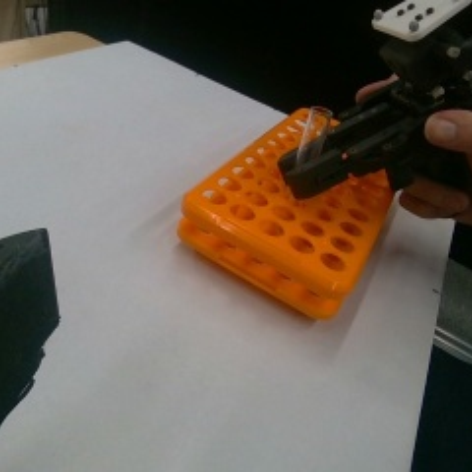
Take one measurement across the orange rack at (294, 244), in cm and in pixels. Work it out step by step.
Real span: about 12.3 cm
Edges: (226, 163), (368, 255)
Apparent span = sqrt((368 - 226)^2 + (255 - 163)^2) = 169 px
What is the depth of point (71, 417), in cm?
20.6
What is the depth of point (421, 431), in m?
0.27
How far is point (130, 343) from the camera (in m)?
0.24
